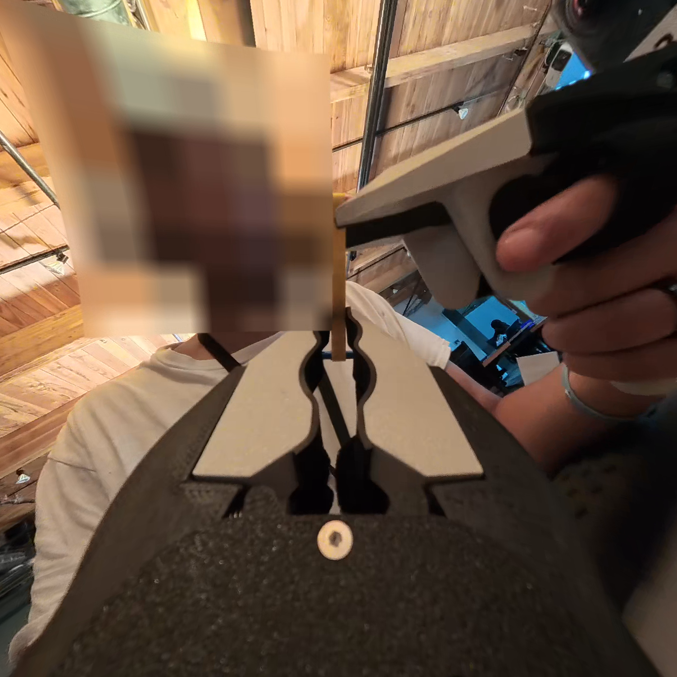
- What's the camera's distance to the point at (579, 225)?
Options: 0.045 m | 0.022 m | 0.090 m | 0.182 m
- 0.090 m
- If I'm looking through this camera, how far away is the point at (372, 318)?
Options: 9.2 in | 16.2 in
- 16.2 in
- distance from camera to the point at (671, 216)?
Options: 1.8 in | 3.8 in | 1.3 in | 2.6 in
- 3.8 in
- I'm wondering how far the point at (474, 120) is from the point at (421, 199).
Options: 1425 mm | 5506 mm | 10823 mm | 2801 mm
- 5506 mm
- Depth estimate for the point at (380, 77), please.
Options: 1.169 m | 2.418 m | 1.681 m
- 2.418 m
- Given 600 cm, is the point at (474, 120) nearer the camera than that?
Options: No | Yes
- Yes
